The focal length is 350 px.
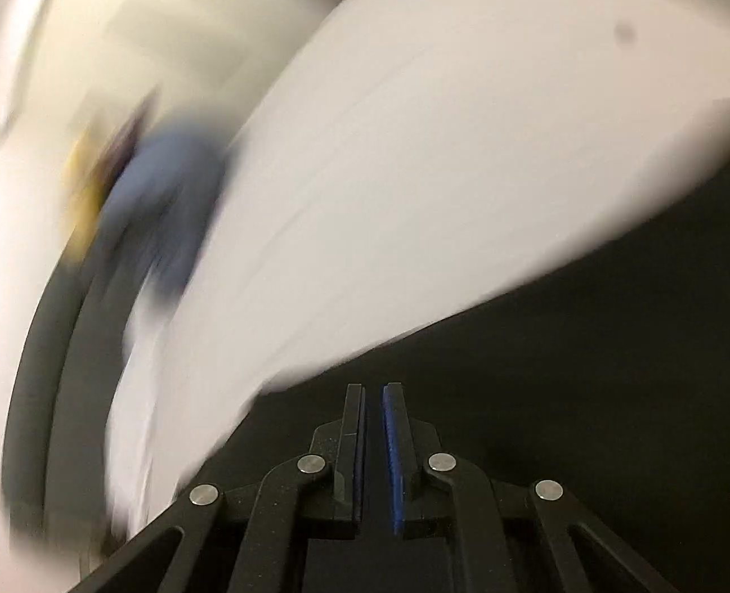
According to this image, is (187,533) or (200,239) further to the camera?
(200,239)

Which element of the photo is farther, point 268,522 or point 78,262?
point 78,262

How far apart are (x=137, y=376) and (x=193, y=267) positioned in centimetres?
56.7

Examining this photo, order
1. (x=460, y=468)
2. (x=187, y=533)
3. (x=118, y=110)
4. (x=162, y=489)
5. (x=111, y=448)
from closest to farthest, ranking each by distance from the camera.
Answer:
(x=187, y=533) < (x=460, y=468) < (x=162, y=489) < (x=111, y=448) < (x=118, y=110)

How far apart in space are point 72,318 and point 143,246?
860 mm

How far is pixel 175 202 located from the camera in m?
0.823

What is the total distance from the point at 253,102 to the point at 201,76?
0.373 metres

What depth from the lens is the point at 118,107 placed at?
1.475m

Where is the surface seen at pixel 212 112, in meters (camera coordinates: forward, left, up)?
(1.736, 0.910, 1.102)

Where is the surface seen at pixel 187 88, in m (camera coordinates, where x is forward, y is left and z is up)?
(1.572, 1.028, 1.213)

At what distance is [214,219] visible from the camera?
3.075 ft

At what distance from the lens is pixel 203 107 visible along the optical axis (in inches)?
66.70

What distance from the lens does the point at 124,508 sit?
73.2 cm

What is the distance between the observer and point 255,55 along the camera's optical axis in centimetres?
157.6

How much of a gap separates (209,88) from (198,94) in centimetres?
7.1

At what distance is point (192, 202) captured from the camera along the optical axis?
89.2cm

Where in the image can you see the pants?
(604, 382)

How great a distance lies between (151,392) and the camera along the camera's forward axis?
3.231 feet
